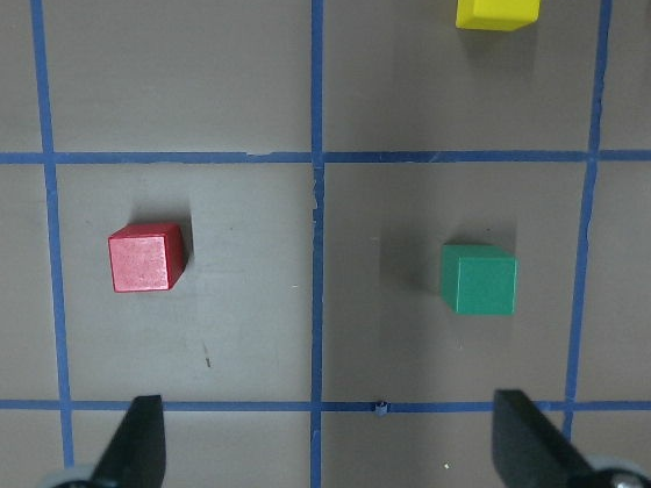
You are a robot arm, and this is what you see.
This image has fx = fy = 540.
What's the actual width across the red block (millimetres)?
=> 63
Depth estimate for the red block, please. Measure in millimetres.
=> 442
